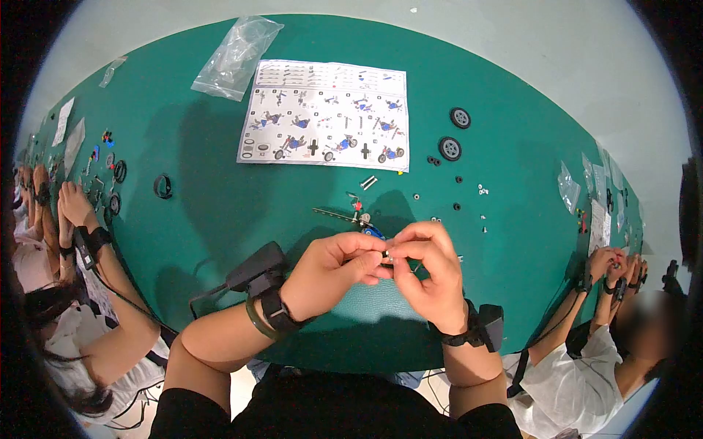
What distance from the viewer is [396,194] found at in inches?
11.57

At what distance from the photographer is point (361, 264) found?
219mm

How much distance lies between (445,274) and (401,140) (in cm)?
18.9

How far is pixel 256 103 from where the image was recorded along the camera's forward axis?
272 mm

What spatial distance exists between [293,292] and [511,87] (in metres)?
0.532

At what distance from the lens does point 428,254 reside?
0.659 ft

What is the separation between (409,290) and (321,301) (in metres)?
0.090

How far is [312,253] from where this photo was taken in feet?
0.699

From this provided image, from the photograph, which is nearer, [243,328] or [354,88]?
[243,328]

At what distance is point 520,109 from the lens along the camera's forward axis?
0.328 m

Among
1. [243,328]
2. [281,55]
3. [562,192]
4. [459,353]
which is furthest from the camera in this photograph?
[562,192]

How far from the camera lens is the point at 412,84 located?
1.006ft

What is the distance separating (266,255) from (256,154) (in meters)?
0.134

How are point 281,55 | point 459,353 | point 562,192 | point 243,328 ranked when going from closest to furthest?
point 243,328, point 459,353, point 281,55, point 562,192

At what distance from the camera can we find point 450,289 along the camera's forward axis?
8.01 inches

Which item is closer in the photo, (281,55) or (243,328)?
(243,328)

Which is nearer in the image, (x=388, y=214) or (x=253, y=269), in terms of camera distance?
(x=253, y=269)

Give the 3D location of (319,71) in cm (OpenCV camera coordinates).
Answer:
(-5.1, -21.3, 28.4)

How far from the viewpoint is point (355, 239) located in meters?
0.229

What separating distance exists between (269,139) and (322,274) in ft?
0.618

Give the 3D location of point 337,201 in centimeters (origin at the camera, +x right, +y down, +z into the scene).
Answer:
(-2.0, -1.6, 28.4)

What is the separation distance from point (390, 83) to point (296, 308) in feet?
1.067

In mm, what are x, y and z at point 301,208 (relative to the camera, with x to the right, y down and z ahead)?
(-65, -7, 276)
